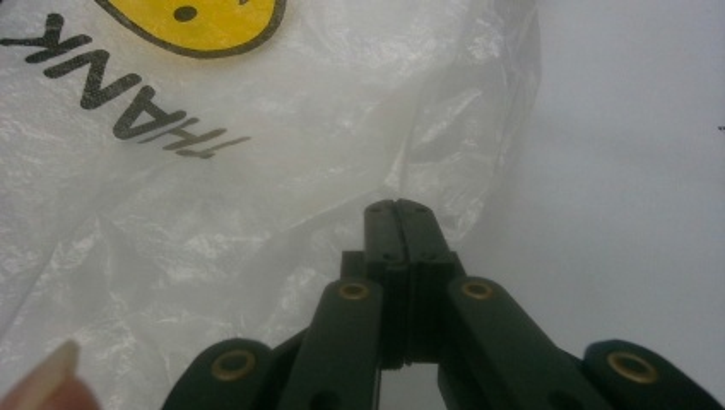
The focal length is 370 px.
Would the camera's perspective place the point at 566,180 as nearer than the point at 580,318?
No

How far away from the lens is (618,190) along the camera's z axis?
16.3cm

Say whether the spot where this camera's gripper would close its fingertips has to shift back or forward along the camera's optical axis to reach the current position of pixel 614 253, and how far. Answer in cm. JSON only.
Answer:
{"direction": "forward", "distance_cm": 4.0}

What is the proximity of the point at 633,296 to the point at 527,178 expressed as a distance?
62 mm

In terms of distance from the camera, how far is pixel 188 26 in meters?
0.200

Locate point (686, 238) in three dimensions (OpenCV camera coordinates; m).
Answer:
(0.135, 0.014, 0.153)

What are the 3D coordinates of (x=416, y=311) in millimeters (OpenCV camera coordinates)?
(12, 23, 80)

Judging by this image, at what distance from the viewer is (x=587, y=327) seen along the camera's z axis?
14.2 cm

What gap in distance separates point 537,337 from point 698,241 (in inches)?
5.75

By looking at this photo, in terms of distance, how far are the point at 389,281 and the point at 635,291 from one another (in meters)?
0.124

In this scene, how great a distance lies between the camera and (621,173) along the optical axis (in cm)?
16.6

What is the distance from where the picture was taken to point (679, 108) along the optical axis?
0.176m

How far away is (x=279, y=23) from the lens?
0.197 meters

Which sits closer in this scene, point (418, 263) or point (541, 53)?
point (418, 263)

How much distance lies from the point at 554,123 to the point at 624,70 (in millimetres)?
49

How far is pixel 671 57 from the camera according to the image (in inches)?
7.31

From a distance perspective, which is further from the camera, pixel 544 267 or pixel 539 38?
pixel 539 38

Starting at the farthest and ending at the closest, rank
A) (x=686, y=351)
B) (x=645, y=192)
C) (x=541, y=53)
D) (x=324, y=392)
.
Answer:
1. (x=541, y=53)
2. (x=645, y=192)
3. (x=686, y=351)
4. (x=324, y=392)

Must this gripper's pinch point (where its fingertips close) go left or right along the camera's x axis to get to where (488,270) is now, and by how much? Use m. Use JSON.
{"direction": "right", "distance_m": 0.043}

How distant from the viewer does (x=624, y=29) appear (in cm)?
19.2

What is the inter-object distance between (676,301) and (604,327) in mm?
31

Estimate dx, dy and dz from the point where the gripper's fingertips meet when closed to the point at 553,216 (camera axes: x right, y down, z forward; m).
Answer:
(0.074, -0.002, 0.047)

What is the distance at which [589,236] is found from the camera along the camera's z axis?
0.156 m

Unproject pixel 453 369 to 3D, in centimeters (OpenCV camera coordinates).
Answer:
(1.8, 3.1, 7.1)

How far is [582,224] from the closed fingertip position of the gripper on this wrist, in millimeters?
96

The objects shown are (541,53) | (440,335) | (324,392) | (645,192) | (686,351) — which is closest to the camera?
(324,392)

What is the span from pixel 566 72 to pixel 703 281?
11.0 cm
